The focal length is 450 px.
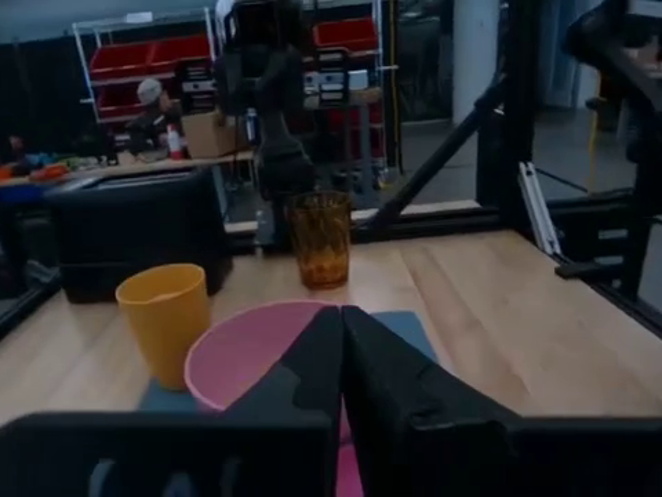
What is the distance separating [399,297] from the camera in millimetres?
564

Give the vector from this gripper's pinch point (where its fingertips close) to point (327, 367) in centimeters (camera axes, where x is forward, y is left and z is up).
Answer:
(-3.7, 0.5, 0.1)

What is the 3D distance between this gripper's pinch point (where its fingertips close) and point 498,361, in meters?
0.36

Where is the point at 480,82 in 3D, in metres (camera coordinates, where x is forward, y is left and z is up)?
(4.703, -1.538, 1.717)

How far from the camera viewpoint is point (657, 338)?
443mm

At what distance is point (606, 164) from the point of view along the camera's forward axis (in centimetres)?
355.1

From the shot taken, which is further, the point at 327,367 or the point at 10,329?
the point at 10,329

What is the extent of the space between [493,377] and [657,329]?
190 mm

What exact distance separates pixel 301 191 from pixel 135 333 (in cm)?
37.9

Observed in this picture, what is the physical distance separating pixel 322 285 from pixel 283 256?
0.14 metres

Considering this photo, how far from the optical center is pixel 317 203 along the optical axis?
609mm

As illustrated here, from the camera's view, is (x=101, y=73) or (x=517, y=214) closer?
(x=517, y=214)

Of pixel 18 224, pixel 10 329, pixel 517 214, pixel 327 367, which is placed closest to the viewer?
pixel 327 367

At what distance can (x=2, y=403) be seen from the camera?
1.366 feet

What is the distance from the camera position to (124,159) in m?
2.90

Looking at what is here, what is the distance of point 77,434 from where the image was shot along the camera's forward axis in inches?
1.31

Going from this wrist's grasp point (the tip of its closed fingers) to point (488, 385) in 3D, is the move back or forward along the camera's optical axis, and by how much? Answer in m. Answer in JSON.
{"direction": "forward", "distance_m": 0.287}

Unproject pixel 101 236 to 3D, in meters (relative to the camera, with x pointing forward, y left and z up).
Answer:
(0.579, 0.307, 0.016)

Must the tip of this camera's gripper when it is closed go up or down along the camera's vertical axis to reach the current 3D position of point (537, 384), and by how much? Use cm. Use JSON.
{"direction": "down", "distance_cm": 9.8}

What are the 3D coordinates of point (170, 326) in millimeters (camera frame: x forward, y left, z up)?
(377, 139, -67)

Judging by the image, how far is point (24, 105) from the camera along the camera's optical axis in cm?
393.2

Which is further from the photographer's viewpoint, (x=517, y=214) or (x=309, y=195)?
(x=517, y=214)

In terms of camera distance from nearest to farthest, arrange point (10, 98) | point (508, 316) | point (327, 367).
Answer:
point (327, 367) < point (508, 316) < point (10, 98)

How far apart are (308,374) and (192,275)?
1.236ft

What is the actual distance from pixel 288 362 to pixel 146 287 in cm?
38.7

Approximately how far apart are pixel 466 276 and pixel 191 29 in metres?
4.46

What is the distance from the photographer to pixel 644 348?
43.0 cm
